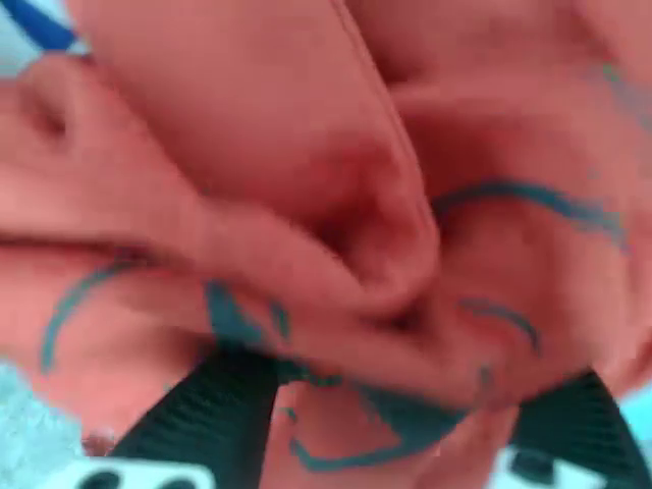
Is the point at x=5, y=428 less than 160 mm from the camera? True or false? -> false
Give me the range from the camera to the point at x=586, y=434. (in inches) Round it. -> 3 in
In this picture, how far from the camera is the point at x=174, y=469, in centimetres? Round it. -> 8 cm
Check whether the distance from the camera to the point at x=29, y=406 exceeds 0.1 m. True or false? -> true
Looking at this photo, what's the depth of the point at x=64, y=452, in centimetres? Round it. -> 21 cm
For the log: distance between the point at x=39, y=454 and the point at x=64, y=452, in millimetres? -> 12 mm
